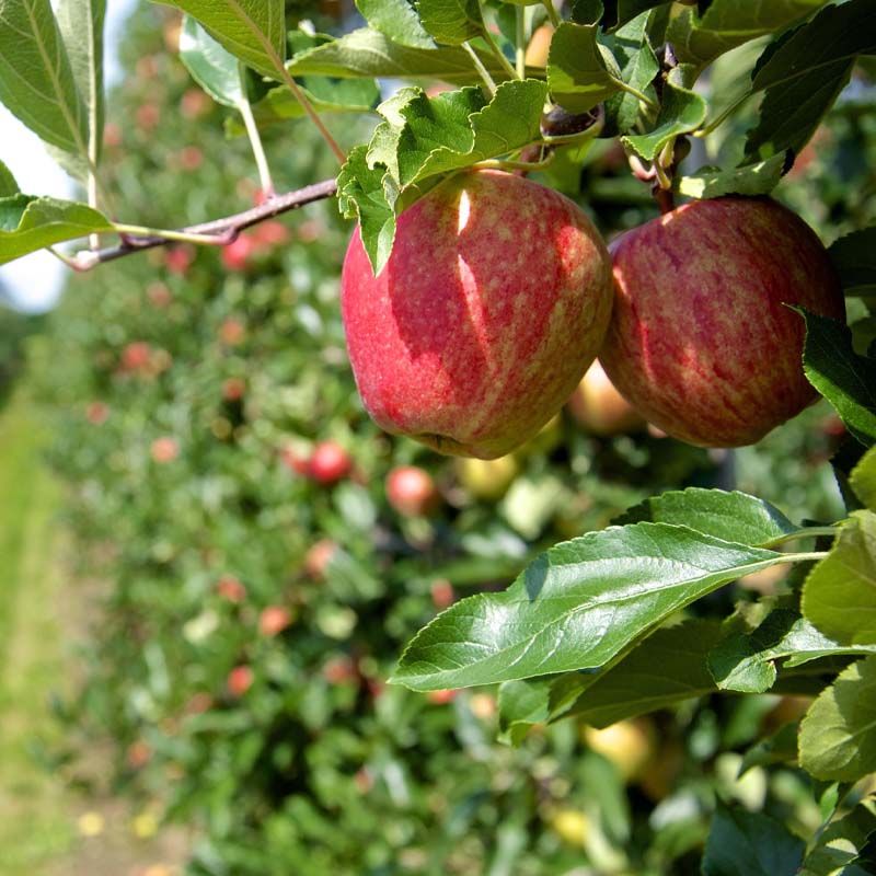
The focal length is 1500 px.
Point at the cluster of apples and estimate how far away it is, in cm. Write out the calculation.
Location: (578, 301)
Edge pixels: (346, 319), (841, 310)
Size in the image = √((841 - 346)² + (319 - 310)²) = 495 px
Actual size ≈ 14.2 cm
Distance = focal length · actual size / size in the image = 1500 · 14.2 / 495 = 43.0 cm
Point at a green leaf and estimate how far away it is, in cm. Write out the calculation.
Location: (575, 604)
Edge pixels: (398, 673), (772, 552)
Size in the image = √((772 - 398)² + (673 - 552)²) = 393 px
Actual size ≈ 10.0 cm
Distance = focal length · actual size / size in the image = 1500 · 10.0 / 393 = 38.2 cm
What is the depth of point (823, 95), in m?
0.420
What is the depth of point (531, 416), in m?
0.441
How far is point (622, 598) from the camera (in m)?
0.376
